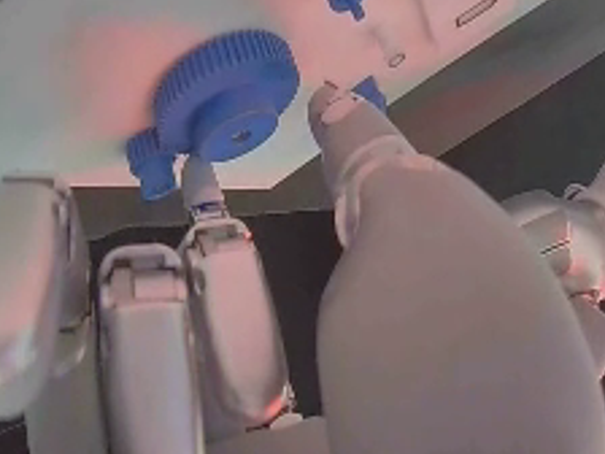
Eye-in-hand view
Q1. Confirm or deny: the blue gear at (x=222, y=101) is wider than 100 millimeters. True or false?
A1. false

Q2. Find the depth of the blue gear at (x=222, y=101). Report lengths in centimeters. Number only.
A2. 12.6

